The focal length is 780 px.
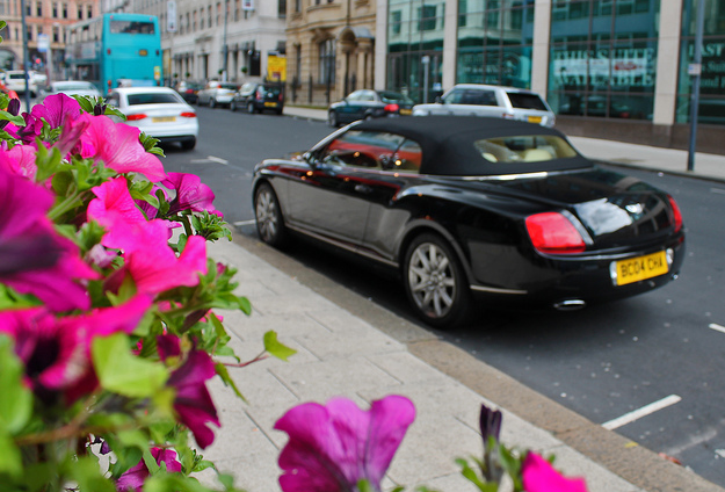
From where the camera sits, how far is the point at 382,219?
6.25 metres

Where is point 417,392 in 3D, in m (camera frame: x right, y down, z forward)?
(0.29, 0.77, 4.09)

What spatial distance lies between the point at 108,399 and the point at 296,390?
358cm

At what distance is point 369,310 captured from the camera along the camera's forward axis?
583cm

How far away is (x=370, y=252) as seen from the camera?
21.0ft

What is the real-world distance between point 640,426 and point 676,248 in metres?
2.00

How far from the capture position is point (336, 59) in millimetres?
44323

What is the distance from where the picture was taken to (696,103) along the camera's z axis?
16866 mm

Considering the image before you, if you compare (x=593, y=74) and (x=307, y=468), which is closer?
(x=307, y=468)

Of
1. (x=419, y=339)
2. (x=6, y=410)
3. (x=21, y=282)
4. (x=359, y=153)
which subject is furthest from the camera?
(x=359, y=153)

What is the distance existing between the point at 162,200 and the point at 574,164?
5.40m

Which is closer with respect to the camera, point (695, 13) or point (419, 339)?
point (419, 339)

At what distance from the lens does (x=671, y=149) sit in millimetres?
21888

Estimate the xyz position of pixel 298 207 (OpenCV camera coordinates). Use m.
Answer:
(-0.62, -0.38, 7.57)

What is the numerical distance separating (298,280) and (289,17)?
47461mm

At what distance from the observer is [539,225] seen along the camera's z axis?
5024 millimetres

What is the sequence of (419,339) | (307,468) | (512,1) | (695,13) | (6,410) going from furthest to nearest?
1. (512,1)
2. (695,13)
3. (419,339)
4. (307,468)
5. (6,410)

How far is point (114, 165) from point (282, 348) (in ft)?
1.08

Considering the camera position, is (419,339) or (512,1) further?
(512,1)

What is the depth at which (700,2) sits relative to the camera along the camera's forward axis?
52.7 ft

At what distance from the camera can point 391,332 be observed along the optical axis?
5.35 meters

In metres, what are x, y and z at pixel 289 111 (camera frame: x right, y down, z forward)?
(-3.62, -6.63, 38.38)

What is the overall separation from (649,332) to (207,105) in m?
41.4
